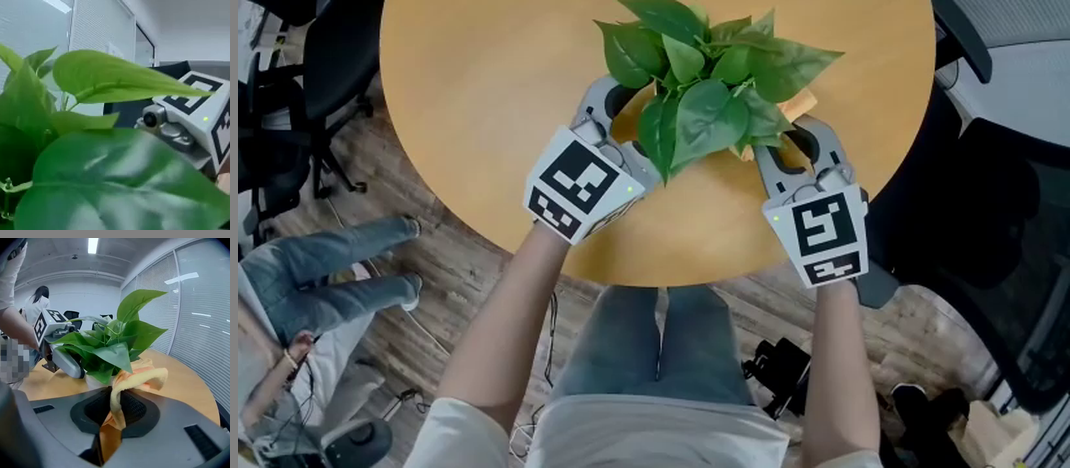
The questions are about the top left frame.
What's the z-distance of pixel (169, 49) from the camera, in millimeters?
3307 millimeters

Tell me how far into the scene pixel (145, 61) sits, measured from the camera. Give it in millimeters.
2852 millimeters

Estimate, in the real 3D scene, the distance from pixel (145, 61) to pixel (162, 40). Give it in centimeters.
91.8 centimeters

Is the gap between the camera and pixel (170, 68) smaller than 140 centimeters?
Yep

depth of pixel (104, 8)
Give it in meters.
1.684 meters

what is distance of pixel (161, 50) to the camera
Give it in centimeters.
334.2 centimeters

